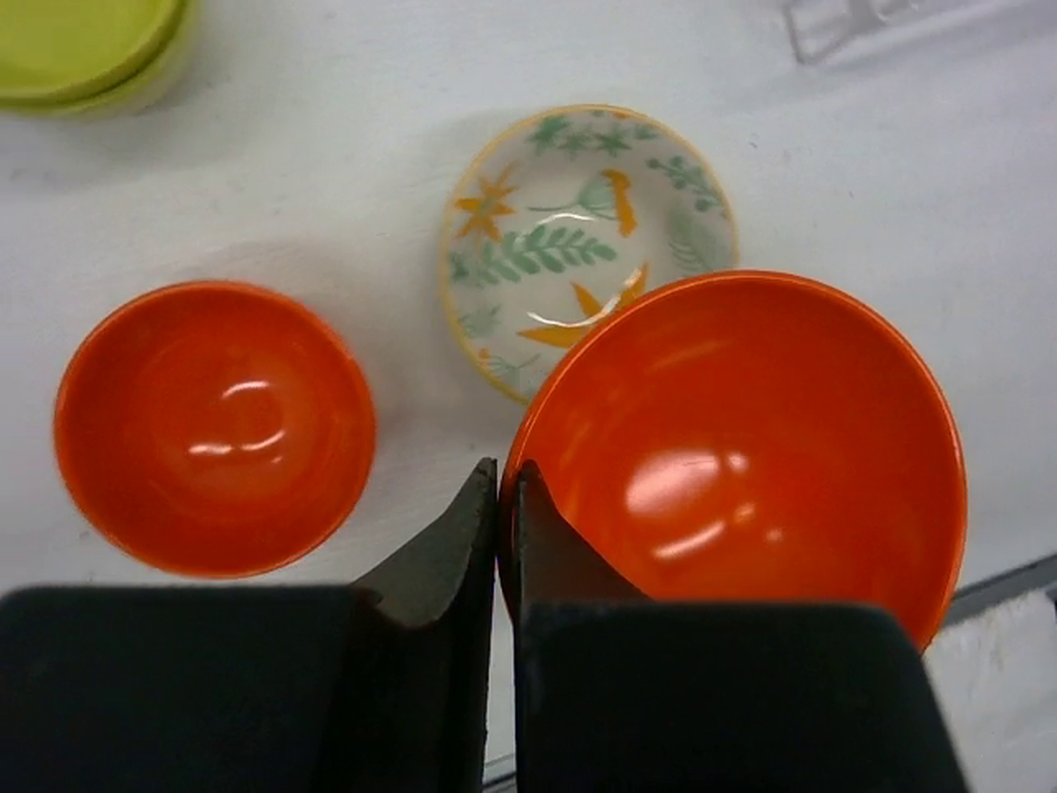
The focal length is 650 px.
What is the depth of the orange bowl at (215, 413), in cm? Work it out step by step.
True span ≈ 10.8 cm
Edge pixels: (214, 283), (214, 575)
Span in the image = 575 - 283 = 292 px
Depth = focal length · true span / span in the image = 650 · 10.8 / 292 = 24.0 cm
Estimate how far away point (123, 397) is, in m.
0.24
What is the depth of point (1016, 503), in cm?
38.9
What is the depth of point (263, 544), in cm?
25.3
